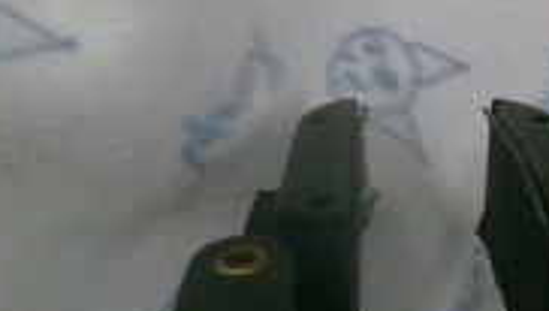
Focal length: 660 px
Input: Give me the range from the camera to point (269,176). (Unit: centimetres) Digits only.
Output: 12.7
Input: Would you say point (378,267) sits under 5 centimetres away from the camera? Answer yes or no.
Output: No
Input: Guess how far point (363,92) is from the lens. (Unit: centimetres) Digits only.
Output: 14.1
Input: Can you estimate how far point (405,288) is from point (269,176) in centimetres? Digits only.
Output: 3.3
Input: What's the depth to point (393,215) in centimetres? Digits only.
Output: 13.2
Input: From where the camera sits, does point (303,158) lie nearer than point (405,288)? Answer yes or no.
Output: Yes
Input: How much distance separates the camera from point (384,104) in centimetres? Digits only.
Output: 14.1
